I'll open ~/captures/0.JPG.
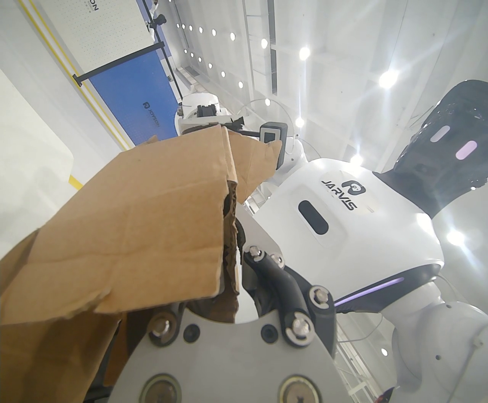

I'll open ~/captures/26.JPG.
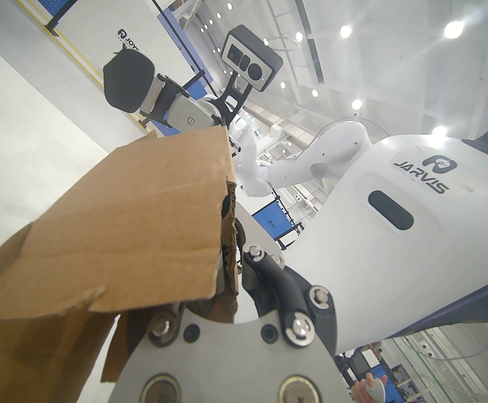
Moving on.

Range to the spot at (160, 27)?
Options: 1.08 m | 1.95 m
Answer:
1.95 m
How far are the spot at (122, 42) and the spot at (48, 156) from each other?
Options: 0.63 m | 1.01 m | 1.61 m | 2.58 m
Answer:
2.58 m
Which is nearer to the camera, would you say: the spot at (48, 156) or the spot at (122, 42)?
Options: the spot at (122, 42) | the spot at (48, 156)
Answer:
the spot at (48, 156)
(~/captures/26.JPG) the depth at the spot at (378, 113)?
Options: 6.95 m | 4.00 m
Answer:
4.00 m
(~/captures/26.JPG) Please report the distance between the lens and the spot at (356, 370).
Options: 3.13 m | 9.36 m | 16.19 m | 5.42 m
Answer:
3.13 m
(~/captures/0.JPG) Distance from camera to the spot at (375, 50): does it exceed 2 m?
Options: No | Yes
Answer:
Yes
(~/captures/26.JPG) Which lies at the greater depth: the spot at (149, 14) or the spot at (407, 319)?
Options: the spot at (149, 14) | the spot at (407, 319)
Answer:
the spot at (149, 14)
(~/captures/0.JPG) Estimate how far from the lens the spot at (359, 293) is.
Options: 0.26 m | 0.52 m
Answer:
0.26 m
